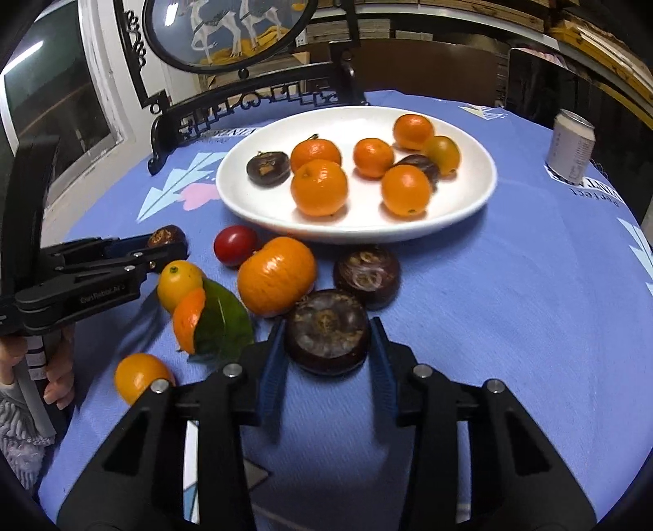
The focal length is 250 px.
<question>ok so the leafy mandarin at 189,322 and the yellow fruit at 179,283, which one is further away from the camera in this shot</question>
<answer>yellow fruit</answer>
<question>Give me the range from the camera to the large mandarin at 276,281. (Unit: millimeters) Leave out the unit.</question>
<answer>119</answer>
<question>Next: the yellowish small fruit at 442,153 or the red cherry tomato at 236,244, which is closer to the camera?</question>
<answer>red cherry tomato</answer>
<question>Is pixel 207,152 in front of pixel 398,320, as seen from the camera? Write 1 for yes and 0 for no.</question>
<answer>0</answer>
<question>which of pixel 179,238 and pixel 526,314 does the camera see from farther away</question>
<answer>pixel 179,238</answer>
